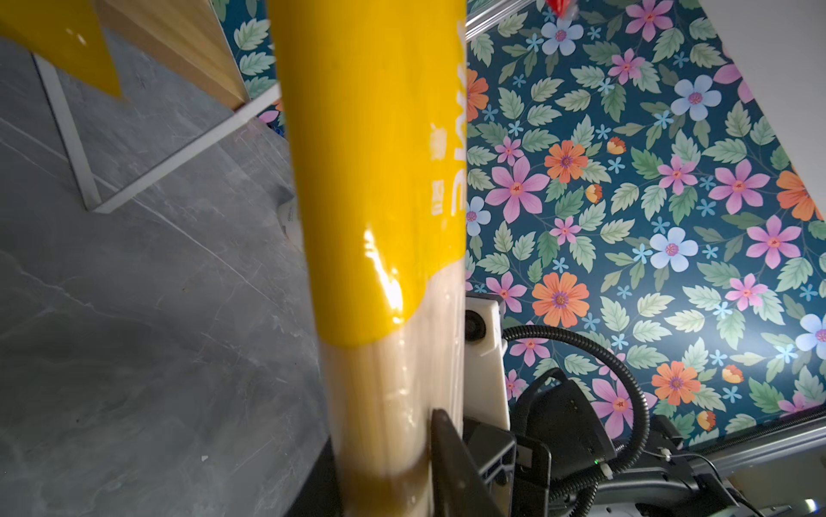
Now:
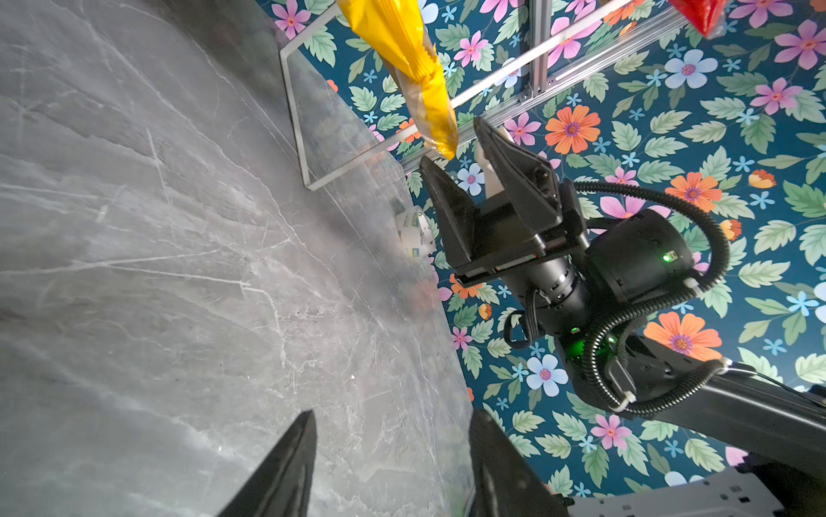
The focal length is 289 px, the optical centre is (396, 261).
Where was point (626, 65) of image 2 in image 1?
[509, 26]
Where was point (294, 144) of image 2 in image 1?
[59, 145]
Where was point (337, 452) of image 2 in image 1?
out of view
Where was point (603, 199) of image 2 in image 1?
[495, 169]
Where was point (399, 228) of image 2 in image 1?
[283, 223]
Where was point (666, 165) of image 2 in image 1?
[546, 133]
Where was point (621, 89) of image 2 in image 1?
[506, 53]
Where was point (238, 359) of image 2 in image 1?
out of view
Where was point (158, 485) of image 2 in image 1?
out of view
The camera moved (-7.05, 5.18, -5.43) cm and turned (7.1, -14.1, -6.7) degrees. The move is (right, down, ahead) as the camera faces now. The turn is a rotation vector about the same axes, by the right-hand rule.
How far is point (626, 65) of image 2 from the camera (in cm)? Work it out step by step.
Match in image 1: (509, 26)
Lens distortion: small, but non-square pixels can throw off triangulation
Depth by eye: about 68.8 cm
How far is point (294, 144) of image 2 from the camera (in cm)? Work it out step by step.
Match in image 1: (59, 145)
Lens distortion: small
With the camera's turn undone = (59, 145) rotated by (-7.1, 14.1, 6.7) degrees = (210, 177)
Disparity in x = 210 - 294 = -84 px
Pixels from centre = 210 - 396 = -186 px
Depth = (focal length * move right - pixels from centre * move ahead) / disparity = (289 * (-7.05) - (-186) * (-5.43)) / (-84) = (-2037.45 - 1009.98) / (-84) = -3047.43 / (-84) = 36.3 cm
